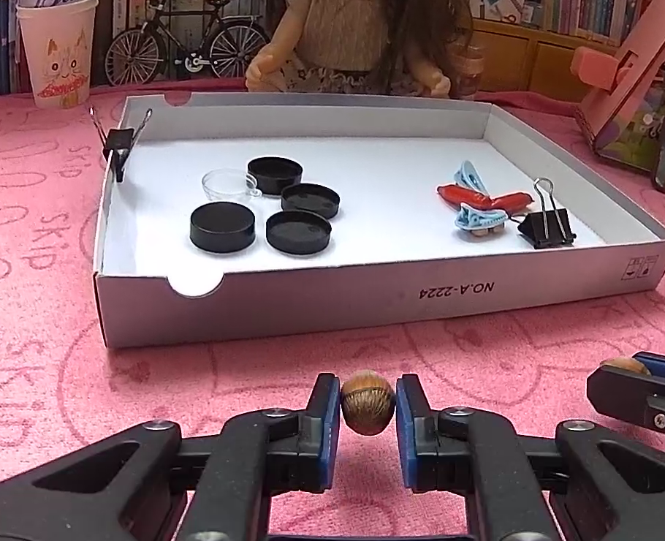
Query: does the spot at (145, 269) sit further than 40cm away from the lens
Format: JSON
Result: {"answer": false}
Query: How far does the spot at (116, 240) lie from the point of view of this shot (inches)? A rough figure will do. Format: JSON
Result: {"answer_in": 9}
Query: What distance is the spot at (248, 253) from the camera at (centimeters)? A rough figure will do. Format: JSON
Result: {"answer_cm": 27}
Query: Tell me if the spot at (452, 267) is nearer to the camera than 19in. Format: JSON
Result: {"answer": true}
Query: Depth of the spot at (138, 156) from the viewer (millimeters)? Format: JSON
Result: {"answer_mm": 344}
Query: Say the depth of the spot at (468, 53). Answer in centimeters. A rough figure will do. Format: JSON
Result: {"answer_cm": 50}
